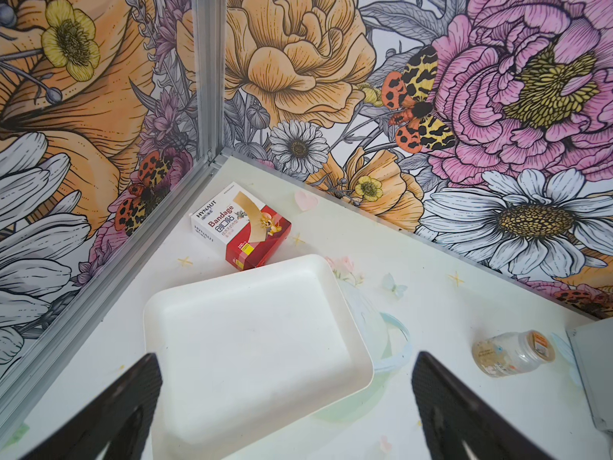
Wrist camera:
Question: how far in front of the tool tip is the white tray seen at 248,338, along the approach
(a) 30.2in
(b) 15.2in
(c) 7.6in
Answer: (c)

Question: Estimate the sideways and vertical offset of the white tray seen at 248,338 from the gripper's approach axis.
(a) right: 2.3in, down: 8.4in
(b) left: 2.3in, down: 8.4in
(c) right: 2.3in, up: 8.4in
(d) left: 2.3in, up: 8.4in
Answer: (b)

